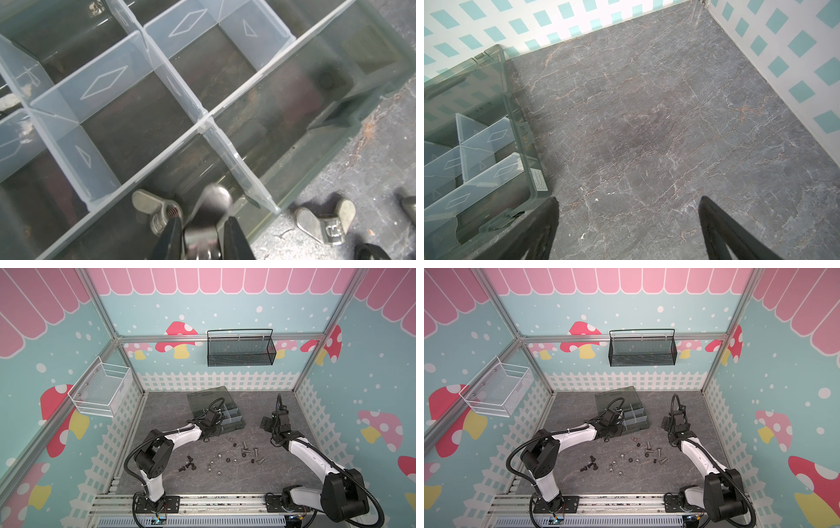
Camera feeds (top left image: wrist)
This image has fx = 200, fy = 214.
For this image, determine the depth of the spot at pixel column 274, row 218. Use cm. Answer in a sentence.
From the viewpoint of this photo, the spot at pixel column 274, row 218 is 11.5 centimeters away.

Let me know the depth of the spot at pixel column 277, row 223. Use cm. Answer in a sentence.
Seen from the camera, the spot at pixel column 277, row 223 lies at a depth of 16.4 centimeters.

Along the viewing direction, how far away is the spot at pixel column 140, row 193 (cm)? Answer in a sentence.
In camera coordinates, the spot at pixel column 140, row 193 has a depth of 13.8 centimeters.

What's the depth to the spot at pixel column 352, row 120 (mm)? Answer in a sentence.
From the viewpoint of this photo, the spot at pixel column 352, row 120 is 132 millimeters away.

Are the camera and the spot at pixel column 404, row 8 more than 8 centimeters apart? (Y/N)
Y

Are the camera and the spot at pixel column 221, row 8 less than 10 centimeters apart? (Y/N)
N

